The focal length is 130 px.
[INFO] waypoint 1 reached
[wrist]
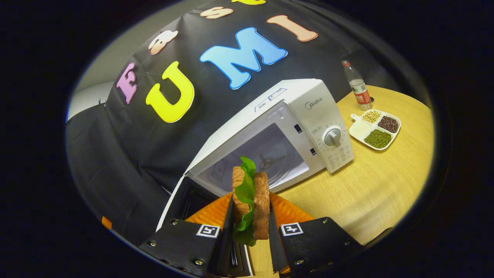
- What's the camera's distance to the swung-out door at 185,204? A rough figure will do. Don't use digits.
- twenty-one centimetres
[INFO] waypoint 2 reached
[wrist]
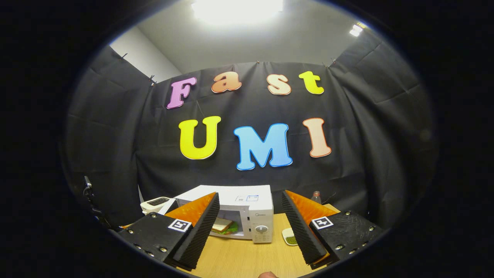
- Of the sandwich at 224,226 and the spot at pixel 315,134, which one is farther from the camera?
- the spot at pixel 315,134
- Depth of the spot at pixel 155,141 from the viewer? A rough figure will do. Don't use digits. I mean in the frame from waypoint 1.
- sixty-one centimetres
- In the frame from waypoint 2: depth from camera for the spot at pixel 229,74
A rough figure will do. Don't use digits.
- eighty-four centimetres
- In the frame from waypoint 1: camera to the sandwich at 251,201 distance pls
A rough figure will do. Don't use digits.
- eleven centimetres
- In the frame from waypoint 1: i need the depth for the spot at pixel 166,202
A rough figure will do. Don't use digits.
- seventy-two centimetres
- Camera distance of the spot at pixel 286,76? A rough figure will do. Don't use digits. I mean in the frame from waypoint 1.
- forty-seven centimetres
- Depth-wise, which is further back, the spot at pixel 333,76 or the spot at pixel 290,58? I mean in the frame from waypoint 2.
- the spot at pixel 290,58
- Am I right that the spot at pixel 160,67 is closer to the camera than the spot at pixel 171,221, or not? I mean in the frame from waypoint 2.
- no
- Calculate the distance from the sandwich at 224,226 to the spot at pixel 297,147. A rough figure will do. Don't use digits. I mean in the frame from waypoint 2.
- sixty-five centimetres
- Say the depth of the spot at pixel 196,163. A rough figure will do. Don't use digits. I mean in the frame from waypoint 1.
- twenty-nine centimetres
